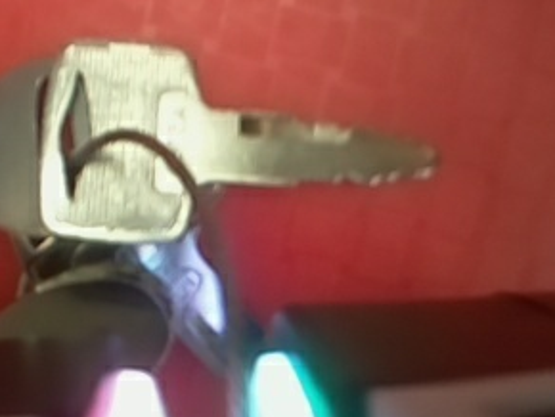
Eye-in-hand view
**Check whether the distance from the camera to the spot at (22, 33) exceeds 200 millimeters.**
no

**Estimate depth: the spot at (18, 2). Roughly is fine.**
~79 millimeters

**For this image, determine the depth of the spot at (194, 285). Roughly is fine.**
~89 millimeters

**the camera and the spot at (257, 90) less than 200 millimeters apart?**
yes

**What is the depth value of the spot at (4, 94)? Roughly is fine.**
~81 millimeters

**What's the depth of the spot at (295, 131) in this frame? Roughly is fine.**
~87 millimeters

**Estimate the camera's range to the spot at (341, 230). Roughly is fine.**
~90 millimeters

